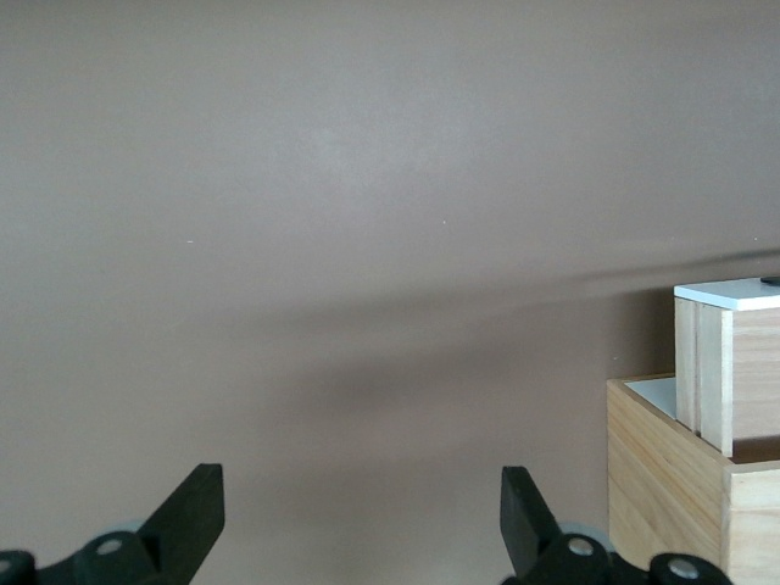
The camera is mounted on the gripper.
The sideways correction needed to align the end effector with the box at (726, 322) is 27 cm to the right.
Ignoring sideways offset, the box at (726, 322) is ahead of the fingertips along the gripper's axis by 21 cm.
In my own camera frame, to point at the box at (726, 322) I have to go up.
